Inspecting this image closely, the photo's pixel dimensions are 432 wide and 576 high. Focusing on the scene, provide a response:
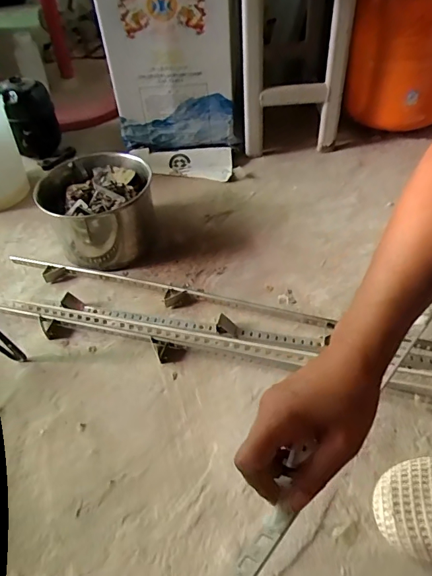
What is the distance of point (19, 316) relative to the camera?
69.0 cm

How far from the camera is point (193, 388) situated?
60.3 centimetres

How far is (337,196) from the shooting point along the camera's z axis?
34.78 inches

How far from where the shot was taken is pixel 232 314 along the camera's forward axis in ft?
2.211

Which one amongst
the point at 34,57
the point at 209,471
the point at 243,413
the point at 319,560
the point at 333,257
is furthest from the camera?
the point at 34,57

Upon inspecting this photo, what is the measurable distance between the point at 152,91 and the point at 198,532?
793 millimetres

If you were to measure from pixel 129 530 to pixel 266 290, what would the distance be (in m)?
0.392

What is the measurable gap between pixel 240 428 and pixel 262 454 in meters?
0.254

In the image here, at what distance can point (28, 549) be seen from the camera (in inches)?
18.64

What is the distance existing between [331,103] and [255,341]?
1.878 feet

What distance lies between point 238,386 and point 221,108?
61.0cm

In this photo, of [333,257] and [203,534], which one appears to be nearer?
[203,534]

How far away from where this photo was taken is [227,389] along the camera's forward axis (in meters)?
0.603

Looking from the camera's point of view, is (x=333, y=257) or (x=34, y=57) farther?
(x=34, y=57)

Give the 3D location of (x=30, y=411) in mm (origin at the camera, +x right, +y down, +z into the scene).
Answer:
(-246, 165, 584)

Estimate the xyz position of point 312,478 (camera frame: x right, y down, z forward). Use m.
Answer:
(0.070, 0.137, 0.315)

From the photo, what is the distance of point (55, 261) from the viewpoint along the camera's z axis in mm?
774

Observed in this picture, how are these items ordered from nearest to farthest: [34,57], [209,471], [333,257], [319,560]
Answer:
[319,560], [209,471], [333,257], [34,57]

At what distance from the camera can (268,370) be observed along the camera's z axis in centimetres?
60.6

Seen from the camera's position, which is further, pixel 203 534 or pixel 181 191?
pixel 181 191

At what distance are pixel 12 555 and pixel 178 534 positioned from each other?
180 millimetres

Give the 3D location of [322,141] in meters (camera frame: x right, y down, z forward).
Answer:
(0.235, -0.326, 0.974)

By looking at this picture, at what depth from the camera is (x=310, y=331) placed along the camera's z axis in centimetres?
64.8
